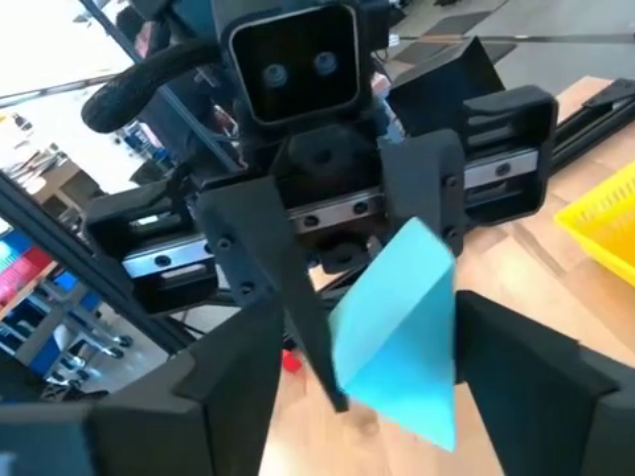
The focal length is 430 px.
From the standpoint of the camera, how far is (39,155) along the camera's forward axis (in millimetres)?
4306

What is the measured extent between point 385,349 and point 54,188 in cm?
515.1

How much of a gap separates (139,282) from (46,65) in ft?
16.007

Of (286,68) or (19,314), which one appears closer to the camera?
(286,68)

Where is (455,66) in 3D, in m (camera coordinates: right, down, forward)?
(0.730, -0.902, 2.199)

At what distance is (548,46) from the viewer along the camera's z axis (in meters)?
2.923

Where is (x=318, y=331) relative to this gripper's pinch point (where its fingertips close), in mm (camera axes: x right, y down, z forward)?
(-15, 12, 27)

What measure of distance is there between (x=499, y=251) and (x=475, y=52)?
2.097 m

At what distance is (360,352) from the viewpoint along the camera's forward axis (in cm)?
10.2

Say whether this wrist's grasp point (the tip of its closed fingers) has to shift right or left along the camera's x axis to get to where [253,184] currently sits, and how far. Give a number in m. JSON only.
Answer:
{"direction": "left", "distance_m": 0.037}

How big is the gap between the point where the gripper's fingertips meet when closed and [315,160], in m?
0.072

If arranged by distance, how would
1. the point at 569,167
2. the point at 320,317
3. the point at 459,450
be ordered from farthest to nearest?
1. the point at 569,167
2. the point at 459,450
3. the point at 320,317

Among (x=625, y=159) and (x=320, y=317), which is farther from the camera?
(x=625, y=159)

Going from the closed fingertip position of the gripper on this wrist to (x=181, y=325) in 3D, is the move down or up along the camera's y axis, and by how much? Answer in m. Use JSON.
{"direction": "down", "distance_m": 0.119}

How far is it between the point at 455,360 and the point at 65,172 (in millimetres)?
5198

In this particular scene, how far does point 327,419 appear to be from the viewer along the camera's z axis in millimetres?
502

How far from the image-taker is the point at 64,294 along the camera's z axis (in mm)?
3694

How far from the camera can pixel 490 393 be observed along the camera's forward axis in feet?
0.282

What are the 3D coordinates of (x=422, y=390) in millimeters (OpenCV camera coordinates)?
(26, 38, 104)

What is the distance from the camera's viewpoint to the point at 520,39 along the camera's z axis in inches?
133.25

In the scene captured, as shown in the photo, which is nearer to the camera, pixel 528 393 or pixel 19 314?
pixel 528 393

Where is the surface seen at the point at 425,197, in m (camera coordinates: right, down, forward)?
(0.037, -0.014, 0.143)

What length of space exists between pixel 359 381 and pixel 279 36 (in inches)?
4.42

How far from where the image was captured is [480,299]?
0.096 m

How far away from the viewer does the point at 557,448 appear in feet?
0.214

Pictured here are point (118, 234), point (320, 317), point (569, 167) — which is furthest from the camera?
point (569, 167)

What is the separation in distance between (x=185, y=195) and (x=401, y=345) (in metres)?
0.113
